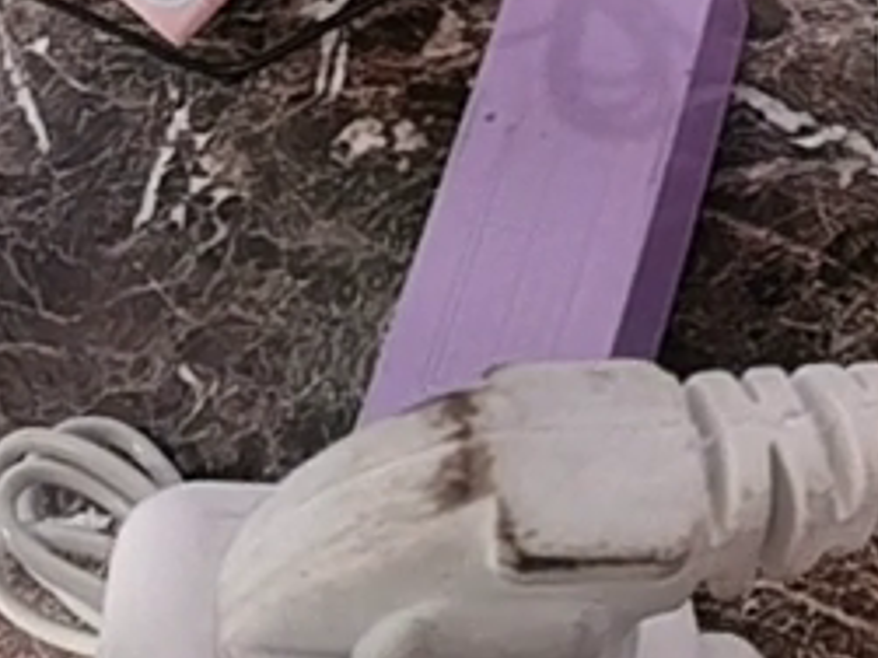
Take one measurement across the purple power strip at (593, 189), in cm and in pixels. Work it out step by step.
Real size: about 5.4 cm
Opposite edges: (454, 143), (690, 222)
Apparent size = sqrt((690 - 454)^2 + (222 - 143)^2) = 249 px
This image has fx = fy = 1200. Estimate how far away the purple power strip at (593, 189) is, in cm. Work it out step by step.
Depth = focal length * real size / apparent size = 1200 * 5.4 / 249 = 26.0 cm
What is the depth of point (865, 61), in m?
0.26
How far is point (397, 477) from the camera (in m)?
0.08
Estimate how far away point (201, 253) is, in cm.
34.0
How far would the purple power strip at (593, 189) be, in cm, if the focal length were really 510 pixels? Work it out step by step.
Depth = focal length * real size / apparent size = 510 * 5.4 / 249 = 11.1 cm
